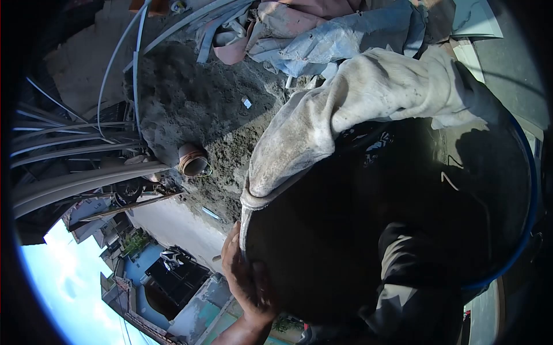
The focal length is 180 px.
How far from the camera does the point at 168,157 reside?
1.891 m

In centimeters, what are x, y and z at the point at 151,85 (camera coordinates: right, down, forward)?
(-122.6, -79.8, 116.8)

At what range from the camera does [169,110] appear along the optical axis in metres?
1.518

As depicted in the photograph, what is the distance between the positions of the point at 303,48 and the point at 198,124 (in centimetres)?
157.3

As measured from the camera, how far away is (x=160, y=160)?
1.860 metres

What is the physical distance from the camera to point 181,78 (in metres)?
1.331

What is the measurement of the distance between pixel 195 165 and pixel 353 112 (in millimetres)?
1929

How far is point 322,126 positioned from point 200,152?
1.873 metres

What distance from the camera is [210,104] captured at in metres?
1.466

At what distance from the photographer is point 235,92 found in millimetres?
1293

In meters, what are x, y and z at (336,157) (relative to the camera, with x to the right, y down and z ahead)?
(0.133, -0.033, 0.429)

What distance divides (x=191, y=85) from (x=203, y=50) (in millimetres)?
996

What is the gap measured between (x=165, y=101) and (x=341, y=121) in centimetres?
194.1

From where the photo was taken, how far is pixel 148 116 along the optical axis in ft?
4.881

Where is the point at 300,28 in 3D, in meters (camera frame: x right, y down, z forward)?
(0.056, -0.454, 0.428)

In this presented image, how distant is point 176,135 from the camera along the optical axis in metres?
1.691

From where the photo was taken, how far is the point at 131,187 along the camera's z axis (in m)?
2.147
